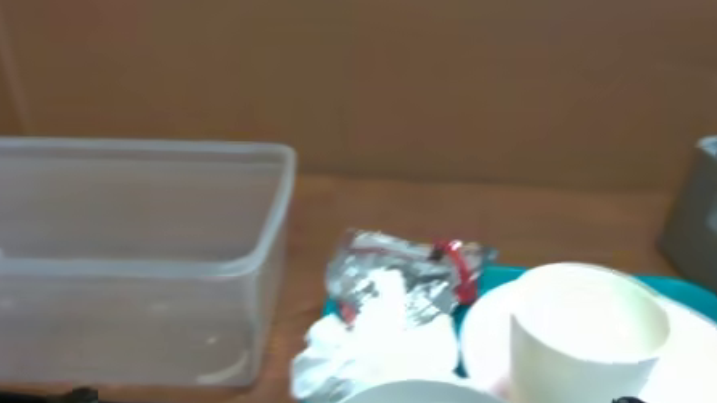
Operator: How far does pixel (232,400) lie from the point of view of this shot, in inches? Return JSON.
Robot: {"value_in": 12.3}
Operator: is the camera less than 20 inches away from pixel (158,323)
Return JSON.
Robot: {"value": true}
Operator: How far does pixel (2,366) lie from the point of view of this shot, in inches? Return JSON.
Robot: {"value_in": 12.1}
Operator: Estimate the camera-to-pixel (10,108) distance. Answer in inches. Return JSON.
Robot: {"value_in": 25.4}
